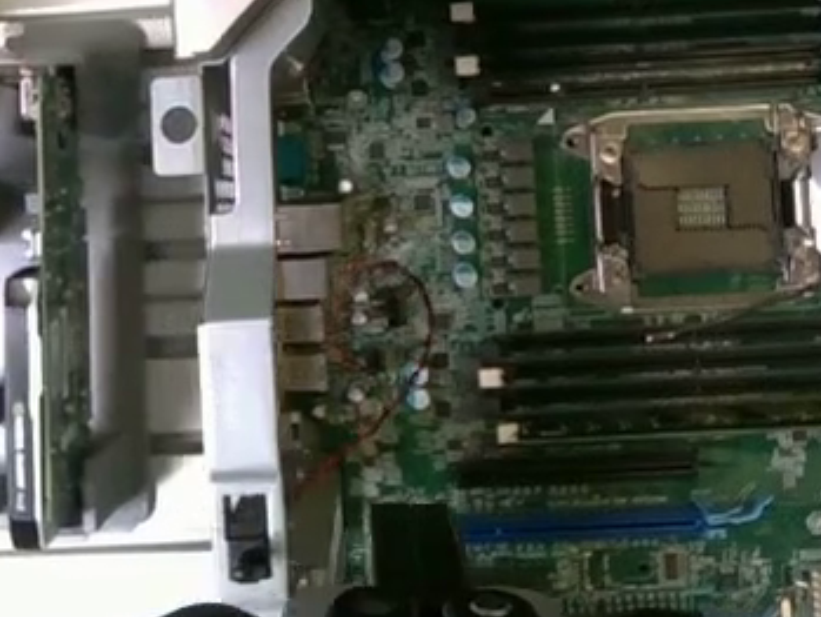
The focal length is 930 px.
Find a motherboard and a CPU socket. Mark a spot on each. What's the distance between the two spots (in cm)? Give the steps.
Motherboard: at (676, 271), depth ~ 35.1 cm
CPU socket: at (702, 201), depth ~ 35.2 cm
Gap in the image plane ~ 2.9 cm
Depth gap = 35.2 - 35.1 = 0.1 cm
Straight-line distance = sqrt(gap in the image plane**2 + depth gap**2) = sqrt(2.9**2 + 0.1**2) = 2.9 cm
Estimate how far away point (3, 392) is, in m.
0.378
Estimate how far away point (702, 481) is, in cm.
34.9
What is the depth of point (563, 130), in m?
0.357
